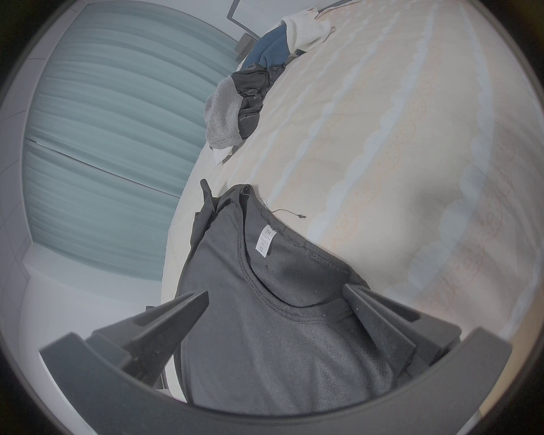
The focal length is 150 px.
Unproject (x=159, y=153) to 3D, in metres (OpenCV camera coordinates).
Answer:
(-1.090, -0.621, 1.142)

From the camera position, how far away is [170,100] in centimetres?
94.0

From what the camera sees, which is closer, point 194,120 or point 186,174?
point 194,120

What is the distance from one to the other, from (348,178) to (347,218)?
1.30 inches

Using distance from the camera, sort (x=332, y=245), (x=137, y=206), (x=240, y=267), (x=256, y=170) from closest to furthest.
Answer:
(x=332, y=245) < (x=240, y=267) < (x=256, y=170) < (x=137, y=206)

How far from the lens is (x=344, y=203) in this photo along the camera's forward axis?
10.5 centimetres

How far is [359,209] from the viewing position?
0.095 m

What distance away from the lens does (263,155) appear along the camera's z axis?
22.1cm

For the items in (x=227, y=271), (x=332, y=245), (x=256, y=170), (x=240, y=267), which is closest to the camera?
(x=332, y=245)

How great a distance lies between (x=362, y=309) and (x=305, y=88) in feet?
0.961

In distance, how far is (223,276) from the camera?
0.204 m

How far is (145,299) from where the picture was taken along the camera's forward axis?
160.6 centimetres

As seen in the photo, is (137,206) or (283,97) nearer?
(283,97)

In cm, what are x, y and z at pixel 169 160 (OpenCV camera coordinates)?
(-101.5, -56.1, 123.1)

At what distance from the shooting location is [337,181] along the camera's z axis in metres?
0.114

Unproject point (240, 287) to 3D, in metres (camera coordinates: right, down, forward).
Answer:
(-0.037, 0.085, 0.167)

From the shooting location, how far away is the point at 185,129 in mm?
1149

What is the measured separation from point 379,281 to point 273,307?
0.090 m

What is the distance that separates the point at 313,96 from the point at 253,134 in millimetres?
148

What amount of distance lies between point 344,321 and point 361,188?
9.3 cm

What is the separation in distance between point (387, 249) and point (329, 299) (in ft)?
0.167

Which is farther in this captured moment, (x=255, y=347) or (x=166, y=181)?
(x=166, y=181)

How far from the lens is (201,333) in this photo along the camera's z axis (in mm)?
216
